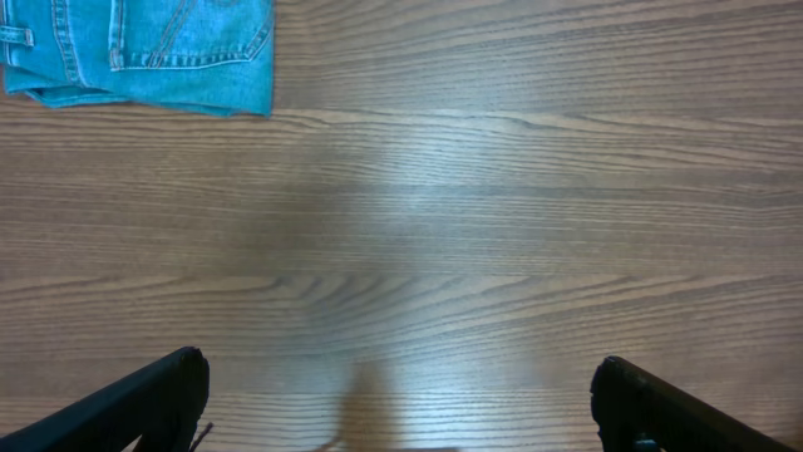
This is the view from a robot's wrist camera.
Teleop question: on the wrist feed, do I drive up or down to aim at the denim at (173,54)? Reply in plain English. From the wrist cam's viewpoint, getting the tool on the denim at (173,54) means going up.
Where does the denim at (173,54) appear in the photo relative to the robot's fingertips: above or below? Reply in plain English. The denim at (173,54) appears above the robot's fingertips in the photo.
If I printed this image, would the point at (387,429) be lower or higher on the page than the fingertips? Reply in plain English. In the image, the point at (387,429) appears lower than the fingertips.
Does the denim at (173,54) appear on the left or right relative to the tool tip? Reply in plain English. Relative to the end effector, the denim at (173,54) falls on the left.
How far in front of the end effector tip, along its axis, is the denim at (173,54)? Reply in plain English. The denim at (173,54) lies ahead of the gripper tips, along the gripper axis, by 0.306 m.
